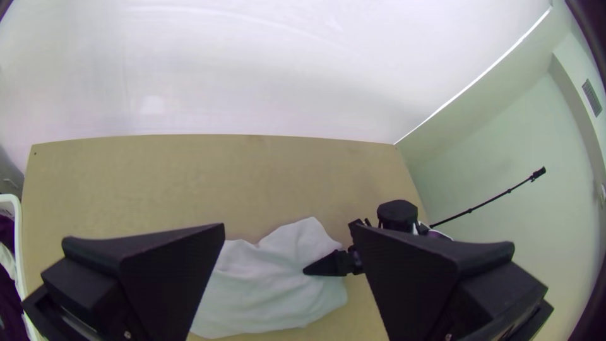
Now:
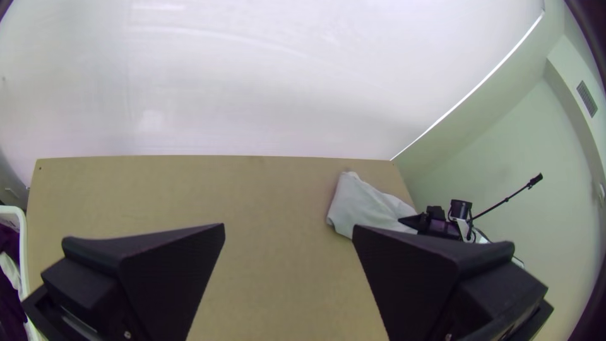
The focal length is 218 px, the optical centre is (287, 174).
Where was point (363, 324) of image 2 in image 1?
[363, 312]
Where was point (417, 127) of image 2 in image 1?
[420, 113]
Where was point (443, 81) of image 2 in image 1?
[448, 66]
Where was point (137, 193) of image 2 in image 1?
[133, 175]
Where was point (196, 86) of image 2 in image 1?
[194, 66]
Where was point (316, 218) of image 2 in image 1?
[317, 202]
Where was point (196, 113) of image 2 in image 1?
[194, 94]
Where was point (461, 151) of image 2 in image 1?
[464, 140]
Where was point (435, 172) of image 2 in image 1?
[437, 160]
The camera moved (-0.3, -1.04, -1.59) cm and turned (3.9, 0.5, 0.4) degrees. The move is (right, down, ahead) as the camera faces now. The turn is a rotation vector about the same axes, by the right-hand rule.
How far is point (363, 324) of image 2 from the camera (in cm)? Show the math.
In image 1: (363, 312)
Lens distortion: too large to triangulate
Depth ≈ 42.7 cm
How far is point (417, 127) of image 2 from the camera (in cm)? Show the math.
In image 1: (420, 113)
Lens distortion: too large to triangulate
Depth ≈ 91.3 cm
